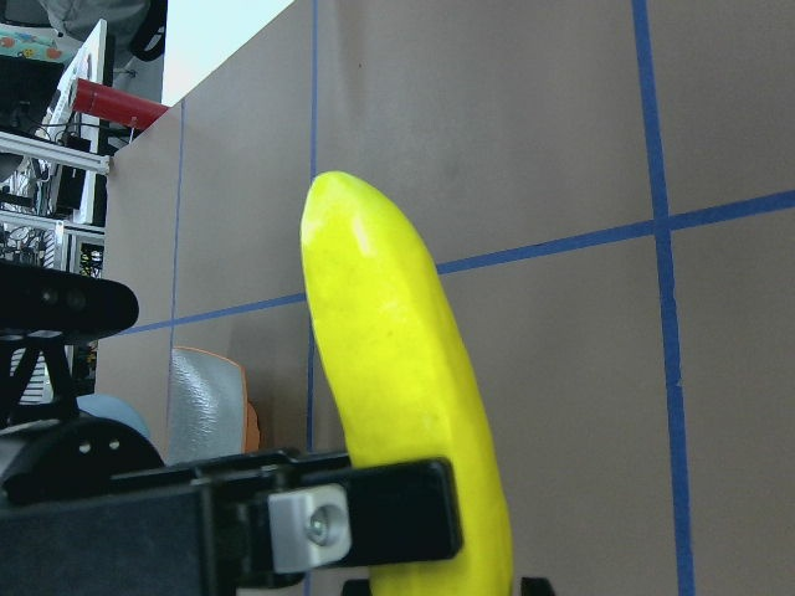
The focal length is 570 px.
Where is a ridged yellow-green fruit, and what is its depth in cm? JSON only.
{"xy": [393, 353], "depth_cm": 14.9}
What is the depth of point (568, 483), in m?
0.416
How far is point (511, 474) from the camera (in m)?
0.454
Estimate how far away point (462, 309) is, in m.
0.511
